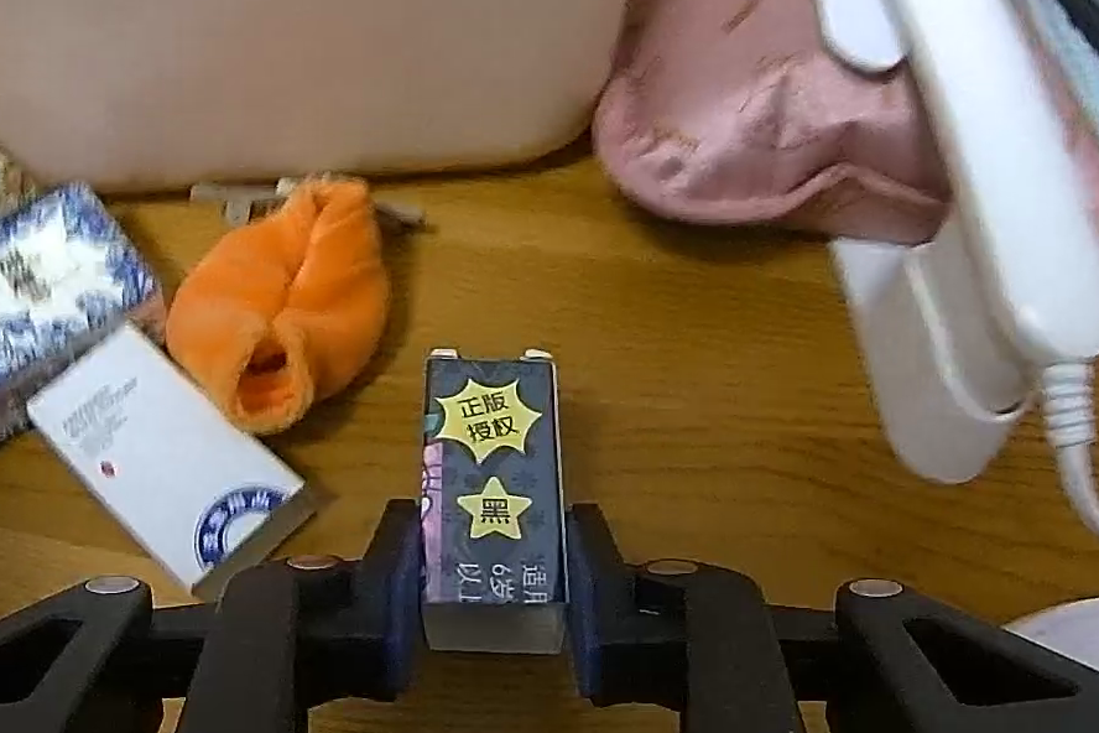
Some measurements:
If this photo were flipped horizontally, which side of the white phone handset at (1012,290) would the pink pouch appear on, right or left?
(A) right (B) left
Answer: (A) right
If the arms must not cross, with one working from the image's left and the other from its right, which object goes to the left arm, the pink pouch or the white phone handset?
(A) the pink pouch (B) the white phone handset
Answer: (A) the pink pouch
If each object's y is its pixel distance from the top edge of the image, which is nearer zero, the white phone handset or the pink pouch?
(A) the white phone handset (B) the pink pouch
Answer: (B) the pink pouch
